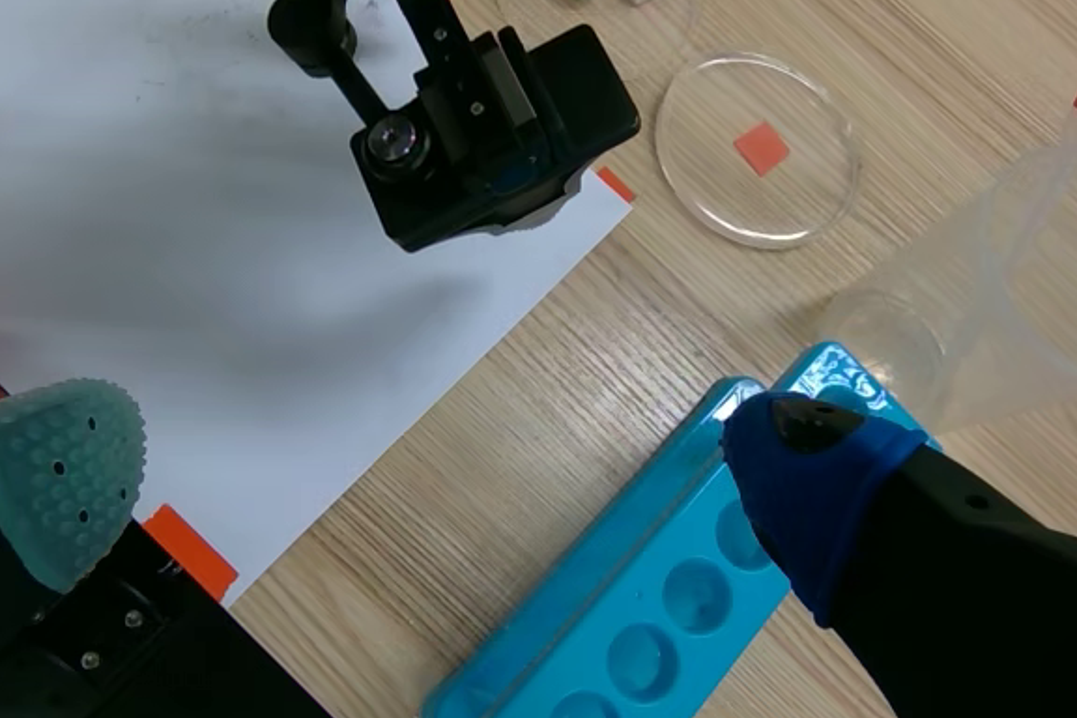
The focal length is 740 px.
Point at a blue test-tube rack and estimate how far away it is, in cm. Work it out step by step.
Location: (646, 653)
Opposite edges: (574, 543), (720, 676)
Size in pixels = √((720 - 574)² + (676 - 543)²) = 197 px
Physical size ≈ 6.1 cm
Depth = focal length × physical size / size in pixels = 740 × 6.1 / 197 = 22.9 cm
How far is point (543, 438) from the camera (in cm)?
26.6
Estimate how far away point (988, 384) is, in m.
0.247
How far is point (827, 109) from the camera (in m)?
0.325
